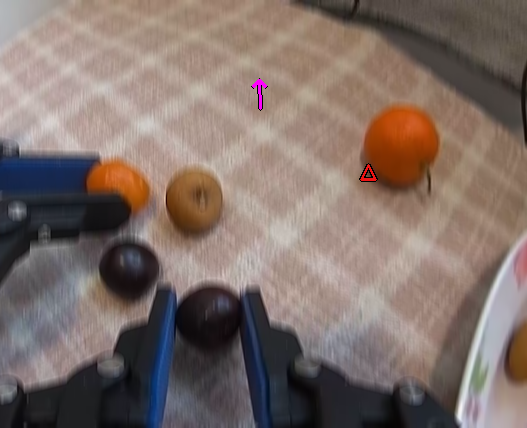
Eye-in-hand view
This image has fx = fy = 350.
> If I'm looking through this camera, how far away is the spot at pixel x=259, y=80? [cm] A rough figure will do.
~20 cm
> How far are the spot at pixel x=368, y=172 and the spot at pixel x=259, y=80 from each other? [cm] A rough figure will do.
~9 cm
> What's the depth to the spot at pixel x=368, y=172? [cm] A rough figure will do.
~17 cm
